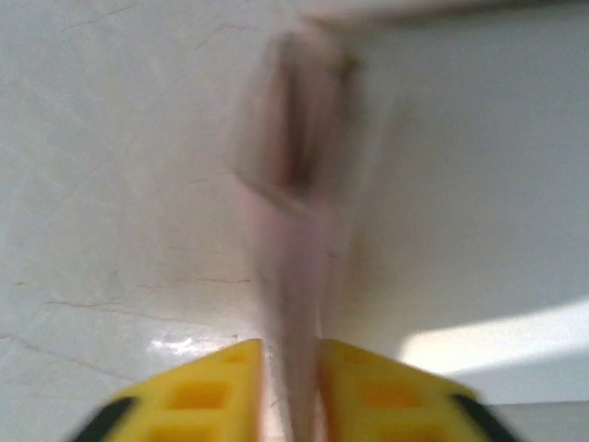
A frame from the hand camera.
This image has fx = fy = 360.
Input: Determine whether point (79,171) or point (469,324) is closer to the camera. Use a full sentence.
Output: In this photo, of point (79,171) and point (469,324), the one closer to the camera is point (79,171).
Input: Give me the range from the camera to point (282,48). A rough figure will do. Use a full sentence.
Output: The estimated depth of point (282,48) from the camera is 4 inches.
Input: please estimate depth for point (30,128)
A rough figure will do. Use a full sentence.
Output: The z-distance from the camera to point (30,128) is 4 inches.
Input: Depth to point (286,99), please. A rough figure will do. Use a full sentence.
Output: In camera coordinates, point (286,99) has a depth of 4 inches.
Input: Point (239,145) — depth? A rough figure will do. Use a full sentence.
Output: From where the picture was taken, point (239,145) is about 4 inches away.
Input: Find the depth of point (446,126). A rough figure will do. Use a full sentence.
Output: Point (446,126) is at a depth of 5 inches.
